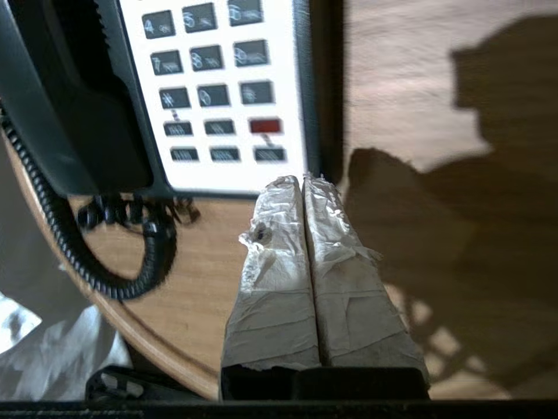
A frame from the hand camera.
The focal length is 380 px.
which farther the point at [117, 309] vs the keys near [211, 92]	The point at [117, 309].
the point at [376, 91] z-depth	6.4 in.
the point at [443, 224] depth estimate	6.7 in.
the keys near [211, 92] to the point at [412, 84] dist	3.3 in.
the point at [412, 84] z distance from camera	6.2 in.
